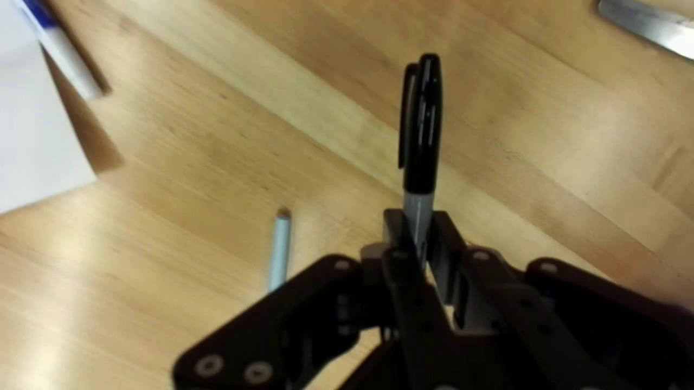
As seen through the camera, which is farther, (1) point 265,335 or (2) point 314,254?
(2) point 314,254

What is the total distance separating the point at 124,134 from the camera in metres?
0.194

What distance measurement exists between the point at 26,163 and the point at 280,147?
12.1cm

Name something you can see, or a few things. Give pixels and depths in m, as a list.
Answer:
- black marker (424,124): 0.143 m
- light teal marker (280,249): 0.209 m

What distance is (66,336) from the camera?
22.8 cm

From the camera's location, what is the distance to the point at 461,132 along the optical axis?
0.205m

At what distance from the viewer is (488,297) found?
10.2cm

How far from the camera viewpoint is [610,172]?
0.216 meters

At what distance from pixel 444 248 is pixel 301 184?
9.2 cm

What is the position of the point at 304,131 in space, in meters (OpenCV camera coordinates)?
(-0.022, -0.032, 0.199)

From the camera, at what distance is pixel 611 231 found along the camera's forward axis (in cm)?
22.8

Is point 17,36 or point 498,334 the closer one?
point 498,334

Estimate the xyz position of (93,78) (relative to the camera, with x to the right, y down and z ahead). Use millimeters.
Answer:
(-116, -53, 181)

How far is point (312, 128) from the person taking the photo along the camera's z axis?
19.9cm

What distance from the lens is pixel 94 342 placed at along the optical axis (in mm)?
230

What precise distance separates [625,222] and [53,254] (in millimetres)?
315

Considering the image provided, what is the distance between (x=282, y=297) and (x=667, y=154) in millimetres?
224

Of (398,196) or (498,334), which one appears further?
(398,196)
